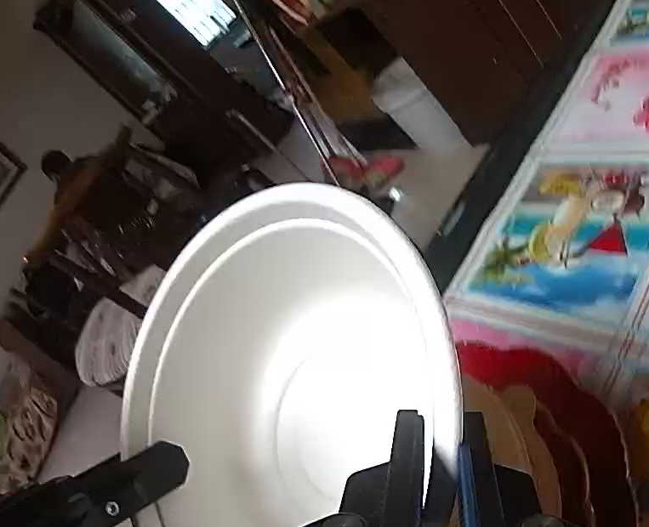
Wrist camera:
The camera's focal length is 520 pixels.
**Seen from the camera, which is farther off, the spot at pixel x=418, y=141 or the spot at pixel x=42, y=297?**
The spot at pixel x=42, y=297.

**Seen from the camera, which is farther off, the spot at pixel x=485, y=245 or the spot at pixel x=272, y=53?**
The spot at pixel x=272, y=53.

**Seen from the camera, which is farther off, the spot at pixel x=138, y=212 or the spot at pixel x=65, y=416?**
The spot at pixel x=65, y=416.

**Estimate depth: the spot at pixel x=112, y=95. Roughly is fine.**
4.7 metres.

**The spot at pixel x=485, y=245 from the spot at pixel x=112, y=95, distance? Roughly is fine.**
5.1 metres.

